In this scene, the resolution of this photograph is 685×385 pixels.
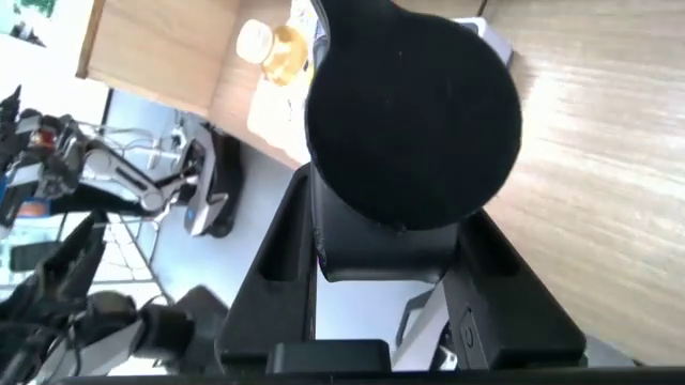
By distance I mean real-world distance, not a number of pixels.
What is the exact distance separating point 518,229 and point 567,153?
79mm

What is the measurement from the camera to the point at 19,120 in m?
1.599

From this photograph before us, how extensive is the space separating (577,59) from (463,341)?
13.00 inches

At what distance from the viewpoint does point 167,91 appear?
77.1 centimetres

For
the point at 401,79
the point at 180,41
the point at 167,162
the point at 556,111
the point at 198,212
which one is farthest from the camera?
the point at 167,162

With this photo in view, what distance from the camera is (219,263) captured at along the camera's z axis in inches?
79.72

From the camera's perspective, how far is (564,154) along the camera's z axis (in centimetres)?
30.5

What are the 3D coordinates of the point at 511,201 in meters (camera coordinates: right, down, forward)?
(0.162, 0.010, 0.329)

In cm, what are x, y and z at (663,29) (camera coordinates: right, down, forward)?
(25.7, -12.9, 27.4)

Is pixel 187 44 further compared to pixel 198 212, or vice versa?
pixel 198 212

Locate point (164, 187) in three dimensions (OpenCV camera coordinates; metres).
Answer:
(-0.927, -0.019, 1.845)

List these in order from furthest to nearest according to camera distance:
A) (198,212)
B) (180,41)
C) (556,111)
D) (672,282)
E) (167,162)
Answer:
1. (167,162)
2. (198,212)
3. (180,41)
4. (556,111)
5. (672,282)

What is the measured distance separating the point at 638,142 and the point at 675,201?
51 mm

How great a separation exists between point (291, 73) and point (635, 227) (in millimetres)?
345

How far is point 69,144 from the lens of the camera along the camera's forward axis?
1.554 metres

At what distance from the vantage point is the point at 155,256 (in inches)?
105.48

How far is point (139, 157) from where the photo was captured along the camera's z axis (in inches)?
100.33

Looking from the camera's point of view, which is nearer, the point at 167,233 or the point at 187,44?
the point at 187,44

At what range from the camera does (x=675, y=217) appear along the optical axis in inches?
9.81

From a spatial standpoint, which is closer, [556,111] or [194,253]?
[556,111]

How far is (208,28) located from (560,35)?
704mm

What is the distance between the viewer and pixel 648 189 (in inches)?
10.33

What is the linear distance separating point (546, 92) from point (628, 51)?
64mm
